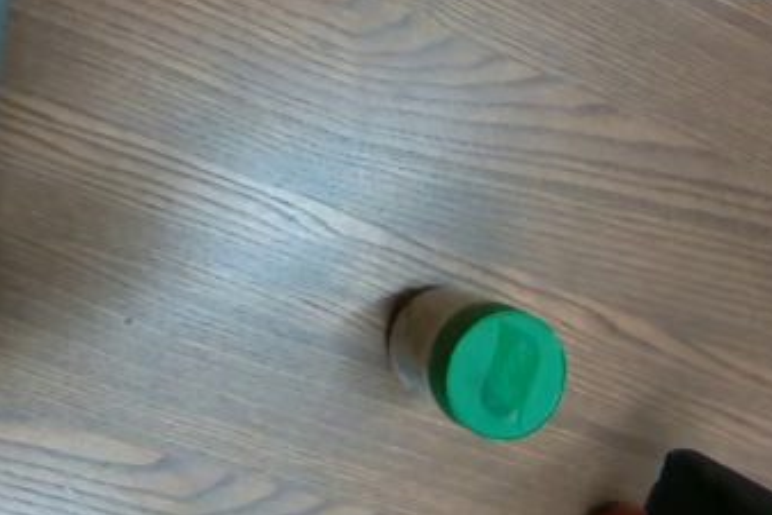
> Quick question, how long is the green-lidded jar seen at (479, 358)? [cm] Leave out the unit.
9.8
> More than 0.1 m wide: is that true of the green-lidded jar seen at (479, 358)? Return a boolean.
False
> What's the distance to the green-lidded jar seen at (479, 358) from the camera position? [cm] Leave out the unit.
36.1
